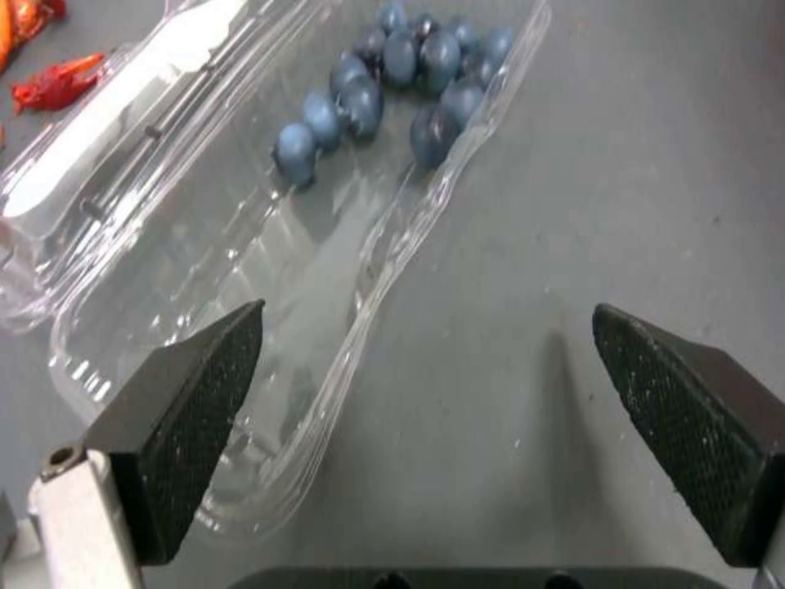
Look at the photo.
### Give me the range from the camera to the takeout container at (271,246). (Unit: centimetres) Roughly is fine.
The depth is 17 centimetres.

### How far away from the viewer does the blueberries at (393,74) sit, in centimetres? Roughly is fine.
Maybe 19 centimetres.

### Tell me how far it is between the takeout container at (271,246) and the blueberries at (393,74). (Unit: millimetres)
86 millimetres

